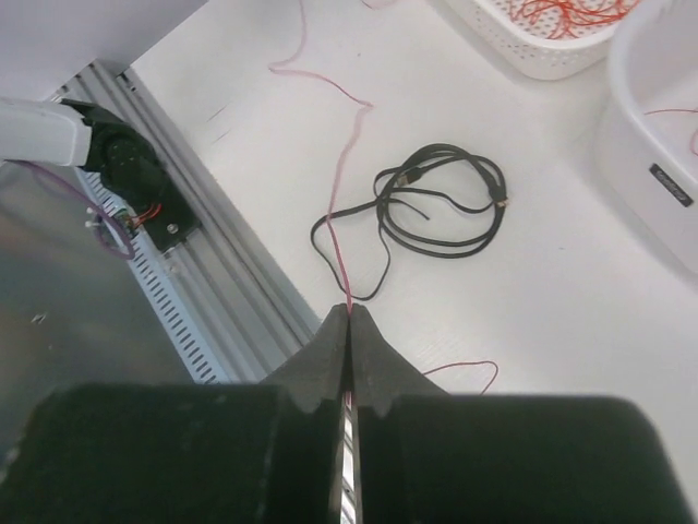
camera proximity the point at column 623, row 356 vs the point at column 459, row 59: The point at column 623, row 356
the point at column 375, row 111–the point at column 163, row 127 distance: 33.2 cm
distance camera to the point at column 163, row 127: 64.9 cm
